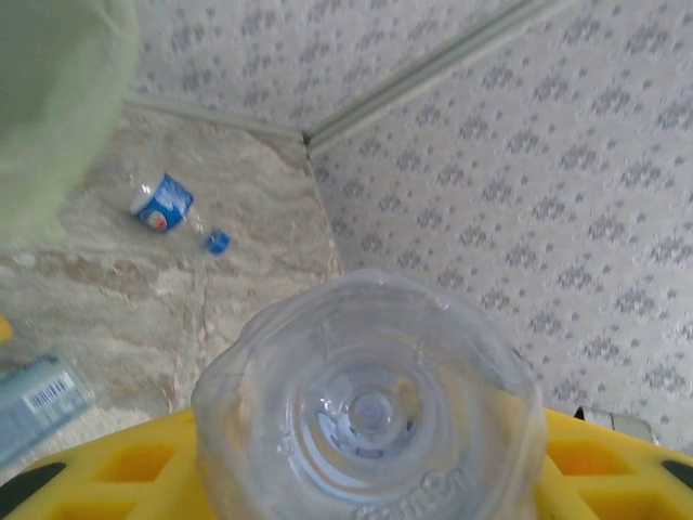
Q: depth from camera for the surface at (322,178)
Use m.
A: Around 0.899 m.
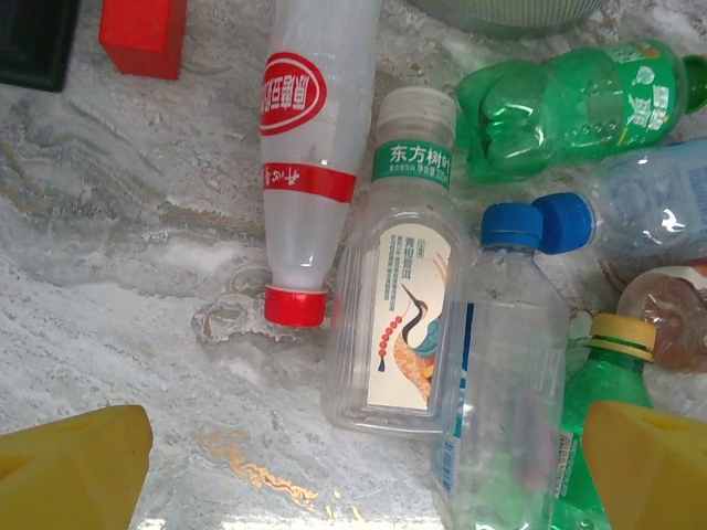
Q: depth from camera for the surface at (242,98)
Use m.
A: Around 0.237 m.
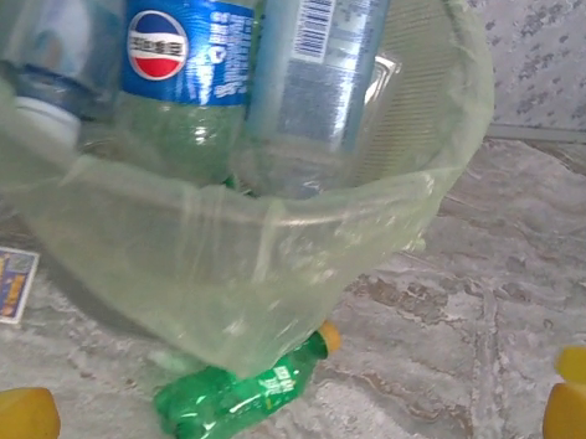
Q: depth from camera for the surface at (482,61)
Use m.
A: Around 0.247 m.
